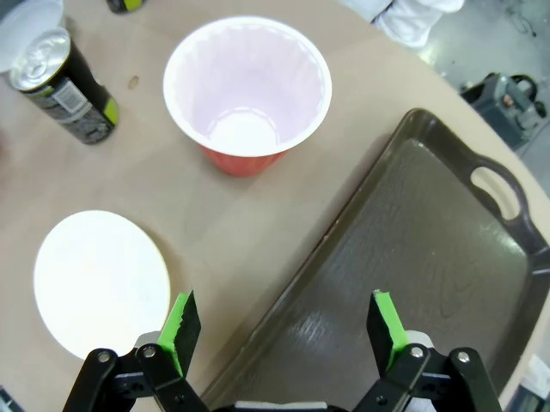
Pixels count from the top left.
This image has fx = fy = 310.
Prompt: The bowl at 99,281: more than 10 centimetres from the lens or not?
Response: yes

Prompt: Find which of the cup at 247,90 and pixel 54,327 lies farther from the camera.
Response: the cup at 247,90

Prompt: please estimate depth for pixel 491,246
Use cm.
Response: 28.6 centimetres

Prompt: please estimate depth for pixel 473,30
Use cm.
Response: 128.9 centimetres

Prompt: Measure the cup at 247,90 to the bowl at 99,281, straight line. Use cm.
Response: 18.8 centimetres

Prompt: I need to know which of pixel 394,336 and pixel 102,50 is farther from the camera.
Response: pixel 102,50

